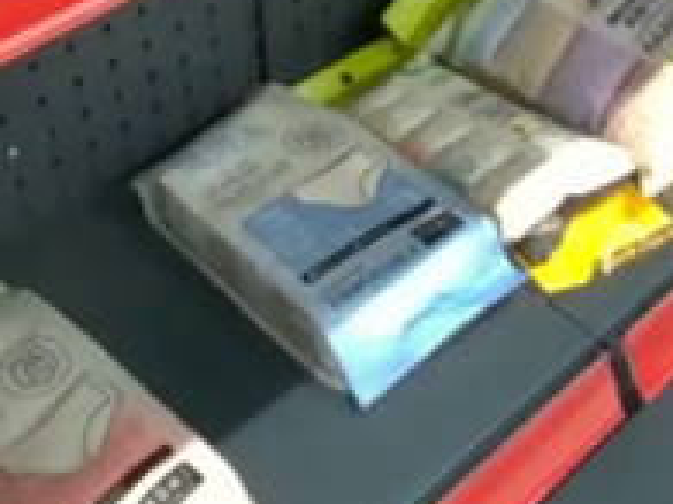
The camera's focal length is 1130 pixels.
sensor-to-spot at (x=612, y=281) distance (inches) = 26
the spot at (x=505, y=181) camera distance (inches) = 26
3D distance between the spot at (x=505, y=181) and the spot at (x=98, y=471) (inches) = 11
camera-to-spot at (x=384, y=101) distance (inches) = 29
